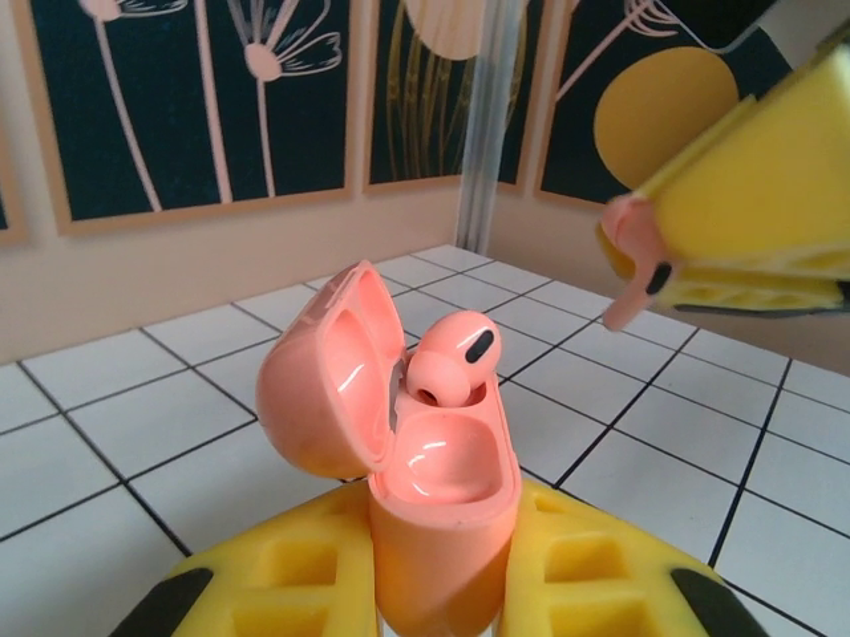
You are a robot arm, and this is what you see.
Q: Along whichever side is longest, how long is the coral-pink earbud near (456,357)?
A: 2.0 centimeters
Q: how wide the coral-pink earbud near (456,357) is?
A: 1.4 centimeters
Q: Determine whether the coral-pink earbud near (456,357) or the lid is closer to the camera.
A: the lid
